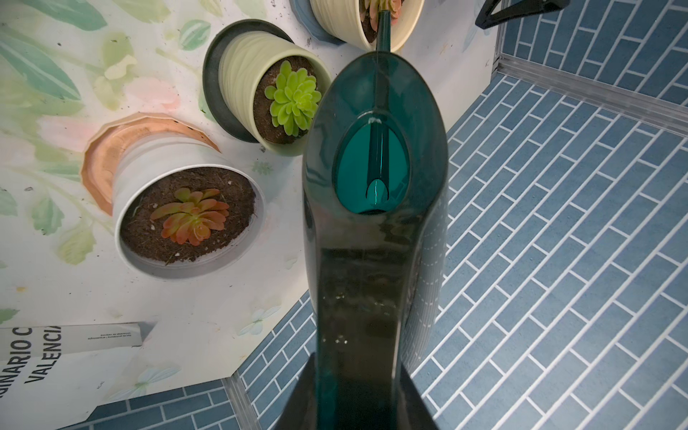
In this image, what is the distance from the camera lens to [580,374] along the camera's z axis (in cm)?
46.8

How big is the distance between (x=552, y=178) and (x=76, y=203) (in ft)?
2.852

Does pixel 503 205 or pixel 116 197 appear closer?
pixel 116 197

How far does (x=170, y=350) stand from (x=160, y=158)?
45.7 cm

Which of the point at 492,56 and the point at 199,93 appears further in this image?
the point at 492,56

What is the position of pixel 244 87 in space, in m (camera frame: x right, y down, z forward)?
(-0.099, -0.120, 0.231)

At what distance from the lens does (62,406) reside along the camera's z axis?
347mm

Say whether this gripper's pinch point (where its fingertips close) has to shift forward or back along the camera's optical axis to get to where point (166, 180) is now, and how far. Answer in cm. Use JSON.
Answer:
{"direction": "forward", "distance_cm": 12.1}

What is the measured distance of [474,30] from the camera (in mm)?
546

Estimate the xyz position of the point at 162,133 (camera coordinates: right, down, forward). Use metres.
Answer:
(-0.200, -0.090, 0.261)

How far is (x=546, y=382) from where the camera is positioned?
0.482 metres

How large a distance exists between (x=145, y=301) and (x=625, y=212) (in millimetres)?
950

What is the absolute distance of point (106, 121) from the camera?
24.2cm

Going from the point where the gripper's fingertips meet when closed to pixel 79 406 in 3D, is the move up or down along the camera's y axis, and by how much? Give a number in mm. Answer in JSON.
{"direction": "down", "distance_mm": 211}

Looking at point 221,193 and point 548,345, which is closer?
point 221,193

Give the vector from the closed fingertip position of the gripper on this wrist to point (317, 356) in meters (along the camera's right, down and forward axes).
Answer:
(-0.008, -0.019, -0.033)

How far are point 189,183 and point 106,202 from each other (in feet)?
0.448

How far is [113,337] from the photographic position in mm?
359

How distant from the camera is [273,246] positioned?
0.521 meters

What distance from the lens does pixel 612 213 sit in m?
0.530

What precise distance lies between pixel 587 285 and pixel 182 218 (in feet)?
2.398

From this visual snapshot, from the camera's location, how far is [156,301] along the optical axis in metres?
0.402

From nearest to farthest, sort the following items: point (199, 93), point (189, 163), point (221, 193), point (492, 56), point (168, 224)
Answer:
point (189, 163) < point (168, 224) < point (221, 193) < point (199, 93) < point (492, 56)

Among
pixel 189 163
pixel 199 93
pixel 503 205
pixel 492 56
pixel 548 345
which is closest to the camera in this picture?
pixel 189 163

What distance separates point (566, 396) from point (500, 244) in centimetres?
29.6

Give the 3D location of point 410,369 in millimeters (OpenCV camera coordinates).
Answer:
(24, 52, 92)

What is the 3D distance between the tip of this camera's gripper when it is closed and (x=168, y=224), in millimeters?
225
